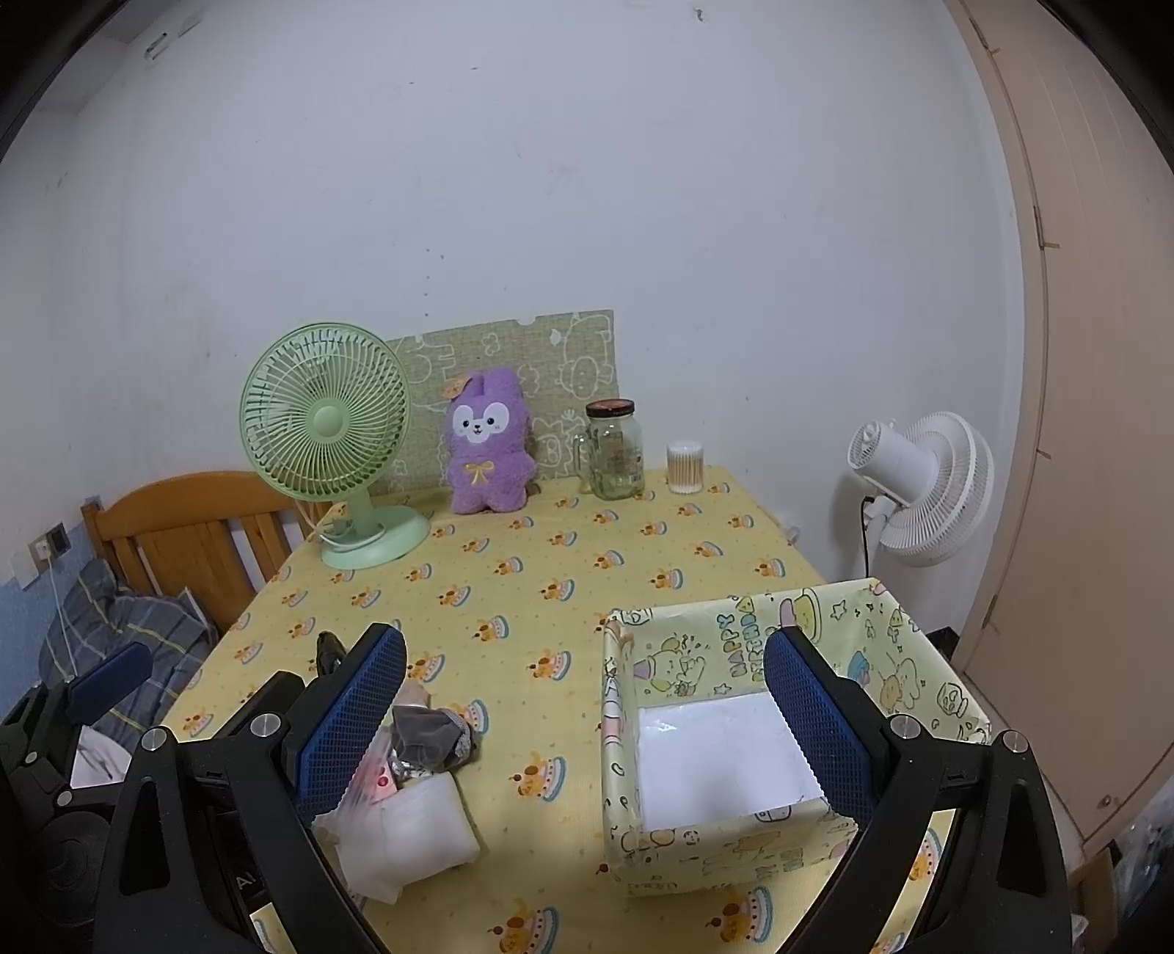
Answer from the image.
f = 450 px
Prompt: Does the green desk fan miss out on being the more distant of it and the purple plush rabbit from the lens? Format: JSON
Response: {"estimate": "yes"}

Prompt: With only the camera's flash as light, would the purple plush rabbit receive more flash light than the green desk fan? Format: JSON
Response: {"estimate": "no"}

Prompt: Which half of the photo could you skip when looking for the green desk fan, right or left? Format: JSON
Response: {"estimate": "right"}

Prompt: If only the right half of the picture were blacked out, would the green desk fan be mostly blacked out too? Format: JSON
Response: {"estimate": "no"}

